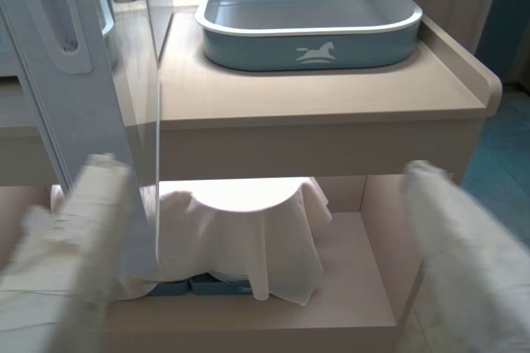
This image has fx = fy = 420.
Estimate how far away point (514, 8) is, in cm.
211.9
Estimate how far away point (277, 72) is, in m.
0.603
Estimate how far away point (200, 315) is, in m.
0.871
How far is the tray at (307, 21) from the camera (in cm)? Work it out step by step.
Physical span ≈ 31.6 cm
Endpoints: (202, 27), (421, 16)
Span in pixels = sqrt((421 - 202)^2 + (27 - 16)^2) = 219 px
Depth = focal length * physical span / span in pixels = 420 * 31.6 / 219 = 60.6 cm
